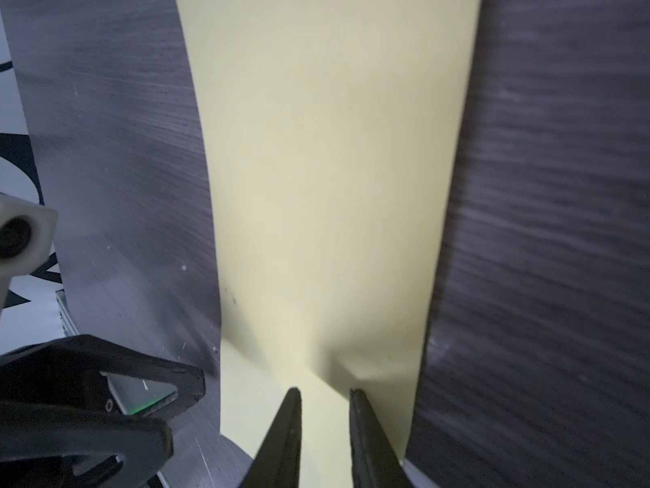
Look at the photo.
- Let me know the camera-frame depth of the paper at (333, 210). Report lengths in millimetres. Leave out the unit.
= 82
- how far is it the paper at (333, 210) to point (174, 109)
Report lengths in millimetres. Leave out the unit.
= 98
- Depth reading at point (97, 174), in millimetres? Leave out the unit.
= 217
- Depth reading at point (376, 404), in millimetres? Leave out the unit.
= 90
